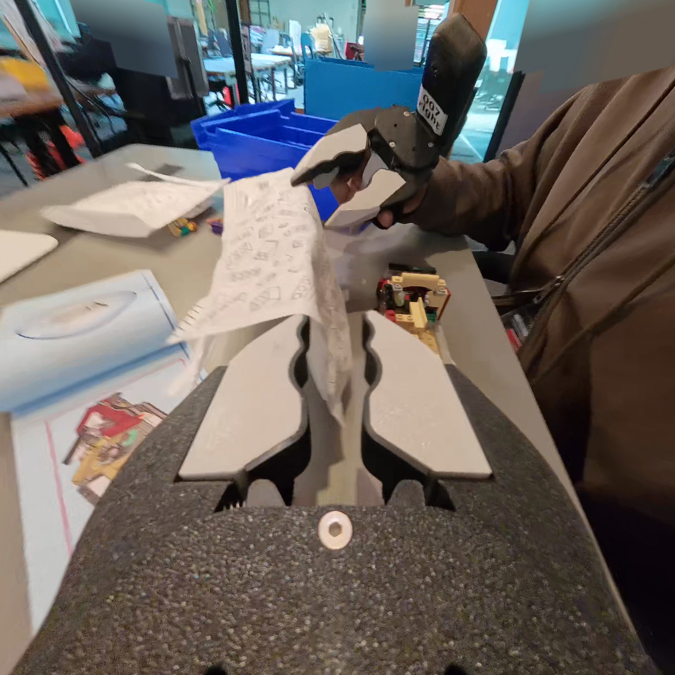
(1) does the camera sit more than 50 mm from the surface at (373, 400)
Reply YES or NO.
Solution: YES
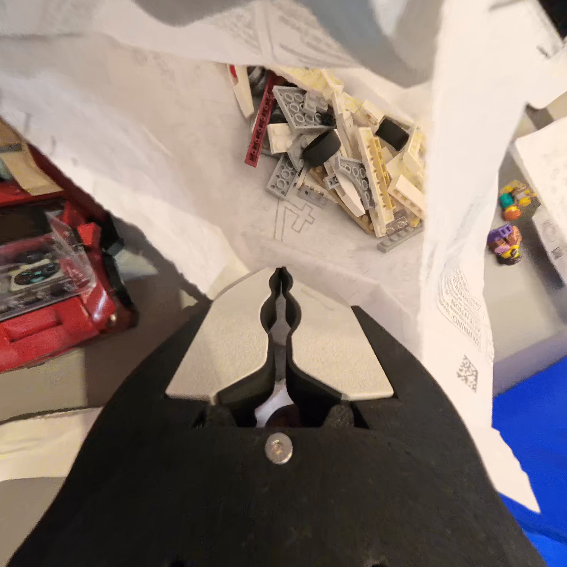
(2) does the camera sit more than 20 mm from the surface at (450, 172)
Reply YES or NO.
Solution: YES
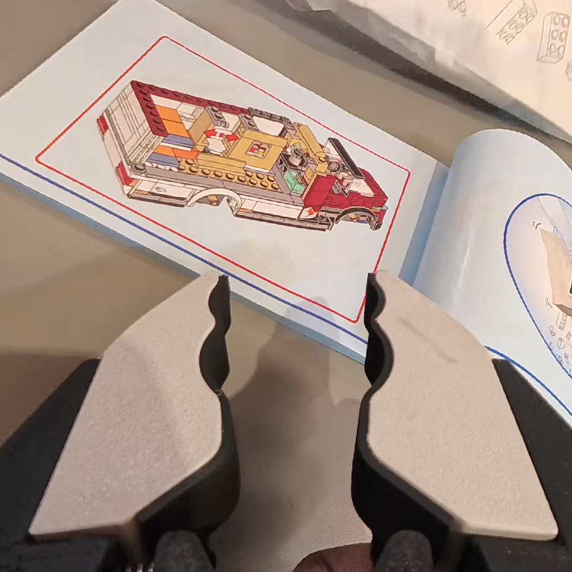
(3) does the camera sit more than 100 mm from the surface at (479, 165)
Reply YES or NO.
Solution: YES
